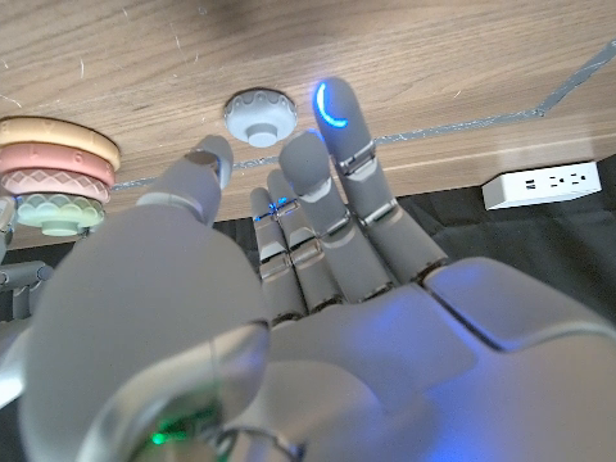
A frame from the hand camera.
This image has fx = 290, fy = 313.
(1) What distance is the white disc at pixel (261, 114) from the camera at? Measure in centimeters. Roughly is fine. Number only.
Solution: 22
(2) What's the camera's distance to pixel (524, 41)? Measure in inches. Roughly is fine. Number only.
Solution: 8
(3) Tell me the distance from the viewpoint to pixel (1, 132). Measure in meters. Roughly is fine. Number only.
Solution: 0.21
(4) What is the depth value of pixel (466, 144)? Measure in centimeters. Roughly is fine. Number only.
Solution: 36
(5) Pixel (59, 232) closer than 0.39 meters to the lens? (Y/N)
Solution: Y
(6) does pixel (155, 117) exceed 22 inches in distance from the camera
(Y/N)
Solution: N
